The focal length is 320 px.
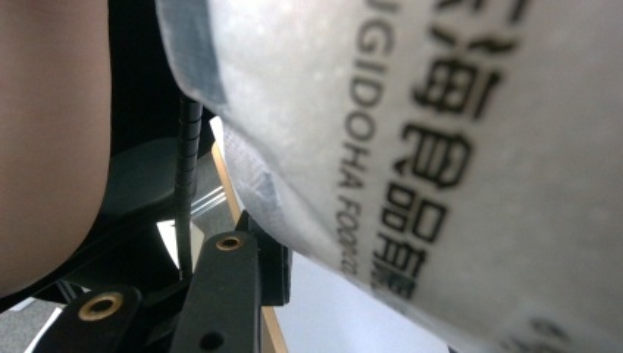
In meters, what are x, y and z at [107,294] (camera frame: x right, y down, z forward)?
(-0.045, 0.026, 0.070)

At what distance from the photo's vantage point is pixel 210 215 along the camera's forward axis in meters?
1.229

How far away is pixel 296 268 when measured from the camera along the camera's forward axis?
23.4cm

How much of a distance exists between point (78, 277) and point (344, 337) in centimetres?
23.0

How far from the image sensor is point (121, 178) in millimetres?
259

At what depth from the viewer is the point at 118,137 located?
0.286 meters

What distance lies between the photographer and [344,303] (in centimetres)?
20.6

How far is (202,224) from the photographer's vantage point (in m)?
1.222

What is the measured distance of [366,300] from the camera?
20.2 centimetres

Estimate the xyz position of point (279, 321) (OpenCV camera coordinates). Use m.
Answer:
(-0.021, 0.098, 0.215)

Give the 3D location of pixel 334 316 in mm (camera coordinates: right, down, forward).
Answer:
(15, 90, 203)

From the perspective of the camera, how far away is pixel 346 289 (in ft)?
0.693

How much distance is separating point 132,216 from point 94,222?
0.027 m

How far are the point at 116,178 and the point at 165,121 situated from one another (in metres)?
0.073

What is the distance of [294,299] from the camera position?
0.723 feet

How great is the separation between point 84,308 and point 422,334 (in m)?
0.169
